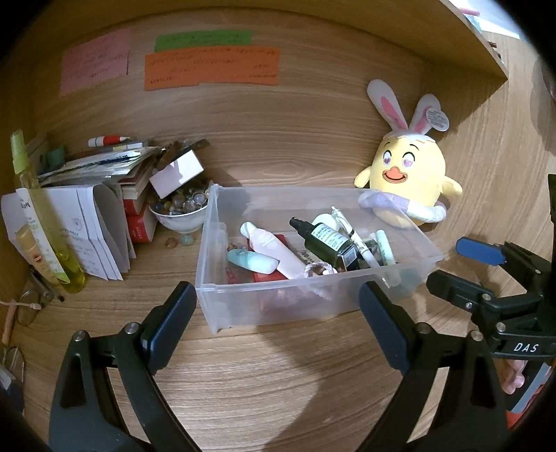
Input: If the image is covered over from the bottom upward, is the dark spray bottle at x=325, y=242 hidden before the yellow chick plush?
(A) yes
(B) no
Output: (A)
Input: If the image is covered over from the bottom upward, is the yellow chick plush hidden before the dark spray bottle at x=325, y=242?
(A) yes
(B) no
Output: (B)
